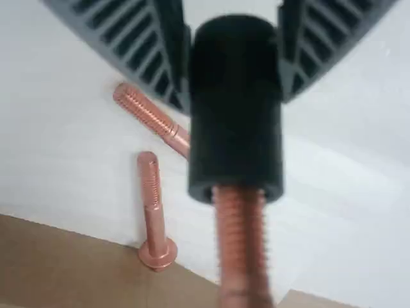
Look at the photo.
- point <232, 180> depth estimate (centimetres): 6.9
